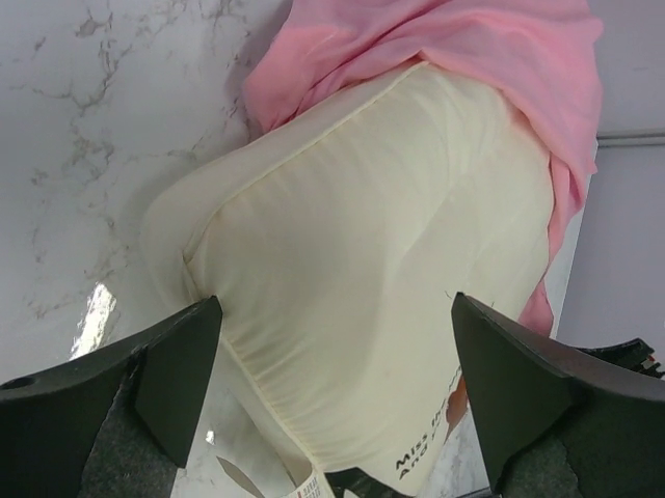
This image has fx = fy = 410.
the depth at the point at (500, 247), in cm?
30.4 centimeters
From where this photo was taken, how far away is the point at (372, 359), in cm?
20.8 centimeters
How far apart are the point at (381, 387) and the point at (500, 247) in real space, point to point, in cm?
15.1 centimeters
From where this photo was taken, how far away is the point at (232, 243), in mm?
164 millimeters
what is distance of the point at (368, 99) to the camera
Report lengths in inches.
8.0 inches
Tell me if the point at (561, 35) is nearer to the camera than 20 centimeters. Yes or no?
no
